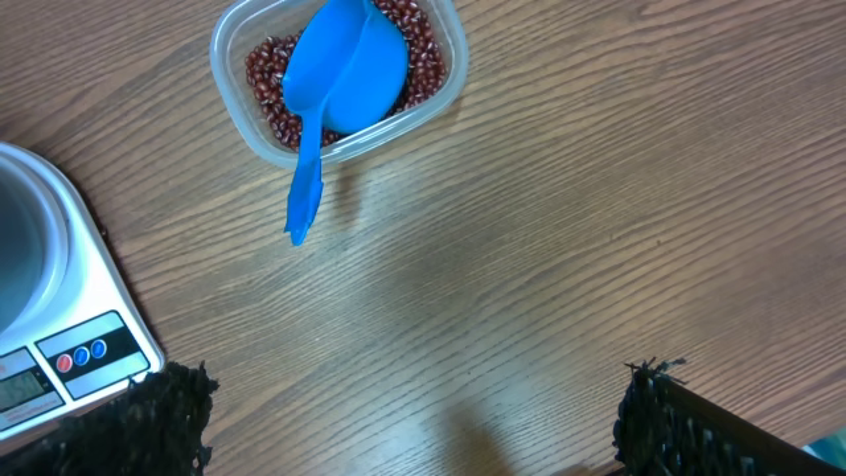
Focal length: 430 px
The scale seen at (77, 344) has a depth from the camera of 332mm.
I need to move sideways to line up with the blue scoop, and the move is 43mm left.
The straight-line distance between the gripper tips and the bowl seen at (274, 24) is 288mm.
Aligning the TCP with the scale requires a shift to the left.
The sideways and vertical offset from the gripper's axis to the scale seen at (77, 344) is 268mm left and 144mm down.
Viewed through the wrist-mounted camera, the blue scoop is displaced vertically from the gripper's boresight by 57mm up.
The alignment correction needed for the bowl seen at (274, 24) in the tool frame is 102mm left and 82mm up.
